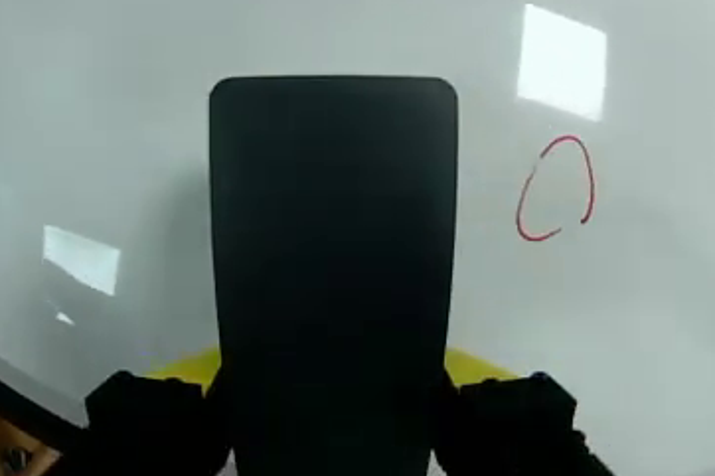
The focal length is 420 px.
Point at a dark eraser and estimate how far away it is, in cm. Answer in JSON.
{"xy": [334, 283], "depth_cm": 8.2}
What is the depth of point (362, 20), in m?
0.15
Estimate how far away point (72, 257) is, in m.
0.16
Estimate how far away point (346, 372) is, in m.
0.09
